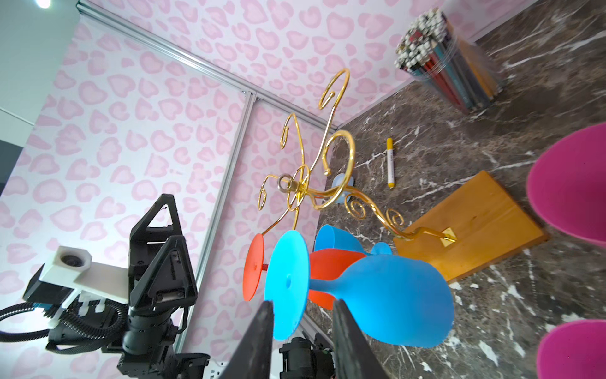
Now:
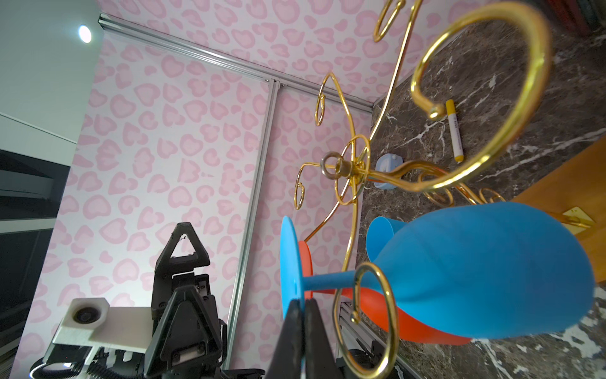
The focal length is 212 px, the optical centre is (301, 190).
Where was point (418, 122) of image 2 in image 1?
[368, 150]
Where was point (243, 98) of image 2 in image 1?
[220, 104]
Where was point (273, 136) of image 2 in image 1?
[245, 144]
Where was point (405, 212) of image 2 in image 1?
[351, 223]
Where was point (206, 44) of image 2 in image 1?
[189, 49]
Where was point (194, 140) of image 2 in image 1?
[166, 137]
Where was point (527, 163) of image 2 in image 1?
[430, 194]
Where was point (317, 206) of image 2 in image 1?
[280, 212]
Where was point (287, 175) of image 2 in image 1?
[255, 181]
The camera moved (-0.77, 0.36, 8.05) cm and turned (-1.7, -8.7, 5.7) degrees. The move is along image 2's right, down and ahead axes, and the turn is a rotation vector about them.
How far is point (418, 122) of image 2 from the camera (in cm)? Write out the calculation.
In image 1: (368, 150)
Lens distortion: small
Corrected for the turn = (368, 150) rotated by (1.7, 8.7, -5.7) degrees = (401, 132)
Shift in x = 401 - 418 = -17 px
Pixels from centre = 401 - 301 = 100 px
Depth = (focal length * move right - pixels from centre * move ahead) / shift = (212 * (-0.77) - 100 * 8.05) / (-17) = (-163.24 - 805) / (-17) = -968.24 / (-17) = 57.0 cm
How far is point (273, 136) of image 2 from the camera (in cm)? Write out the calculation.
In image 1: (245, 144)
Lens distortion: small
Corrected for the turn = (245, 144) rotated by (1.7, 8.7, -5.7) degrees = (274, 143)
Shift in y = 143 - 136 = 7 px, too small to triangulate
Depth by eye ≈ 79.5 cm
